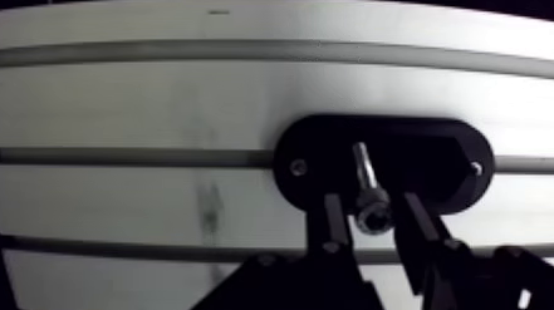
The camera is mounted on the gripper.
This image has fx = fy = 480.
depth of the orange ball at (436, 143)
I can't find the orange ball in this picture.

